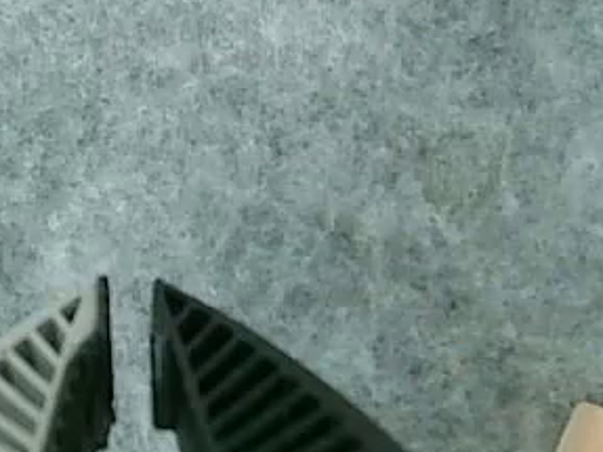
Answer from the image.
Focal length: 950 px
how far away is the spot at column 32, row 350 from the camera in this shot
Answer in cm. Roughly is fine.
12 cm.
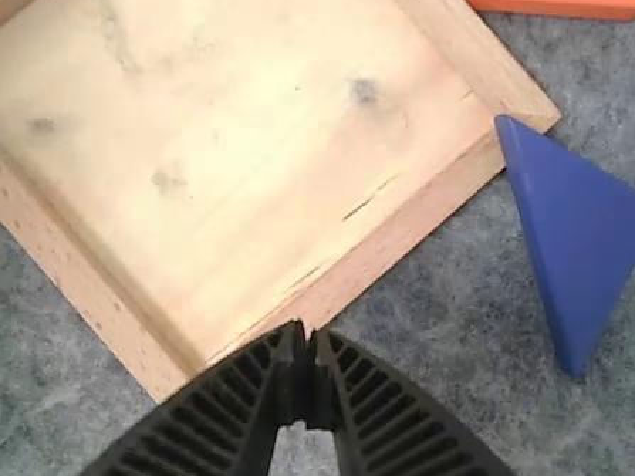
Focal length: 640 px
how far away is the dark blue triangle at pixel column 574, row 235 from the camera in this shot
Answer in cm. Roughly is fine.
16 cm.
